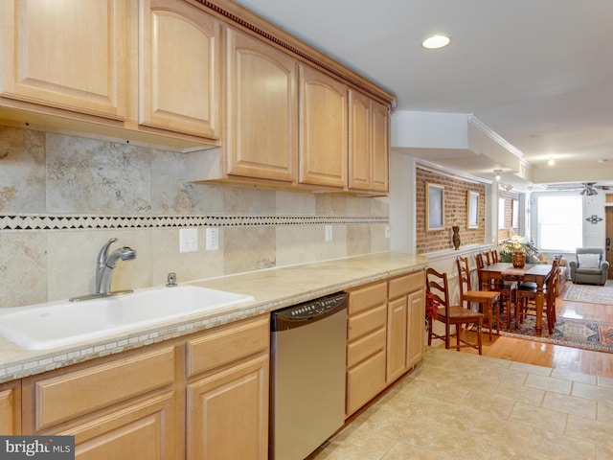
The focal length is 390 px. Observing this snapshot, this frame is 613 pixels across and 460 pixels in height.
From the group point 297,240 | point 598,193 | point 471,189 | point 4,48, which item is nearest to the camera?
point 4,48

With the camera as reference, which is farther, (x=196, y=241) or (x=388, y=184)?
(x=388, y=184)

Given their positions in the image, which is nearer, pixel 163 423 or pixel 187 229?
pixel 163 423

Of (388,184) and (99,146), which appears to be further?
(388,184)

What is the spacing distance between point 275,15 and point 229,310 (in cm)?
152

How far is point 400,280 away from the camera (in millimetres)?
2752

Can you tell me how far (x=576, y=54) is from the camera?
246cm

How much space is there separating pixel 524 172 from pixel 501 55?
5261 mm

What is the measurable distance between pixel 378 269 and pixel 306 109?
1.12m

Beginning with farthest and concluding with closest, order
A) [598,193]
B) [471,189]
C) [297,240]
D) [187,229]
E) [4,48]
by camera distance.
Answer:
[598,193], [471,189], [297,240], [187,229], [4,48]

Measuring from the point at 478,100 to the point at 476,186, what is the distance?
369 cm

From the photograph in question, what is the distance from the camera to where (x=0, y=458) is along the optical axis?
0.99 metres

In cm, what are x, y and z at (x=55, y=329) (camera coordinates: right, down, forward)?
(-95, 37, 148)

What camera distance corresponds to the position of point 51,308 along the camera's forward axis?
1489 mm

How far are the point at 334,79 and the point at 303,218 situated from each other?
3.24ft

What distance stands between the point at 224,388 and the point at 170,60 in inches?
52.7

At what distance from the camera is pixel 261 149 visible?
2066mm

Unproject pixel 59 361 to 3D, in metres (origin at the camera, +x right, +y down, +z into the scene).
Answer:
(-0.65, 0.35, 1.04)

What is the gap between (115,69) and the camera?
4.76 feet

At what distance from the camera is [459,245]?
5562 millimetres

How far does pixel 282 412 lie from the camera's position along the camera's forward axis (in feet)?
5.81

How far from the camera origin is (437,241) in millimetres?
5219

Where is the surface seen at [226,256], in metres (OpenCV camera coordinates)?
(-0.47, 0.15, 2.29)
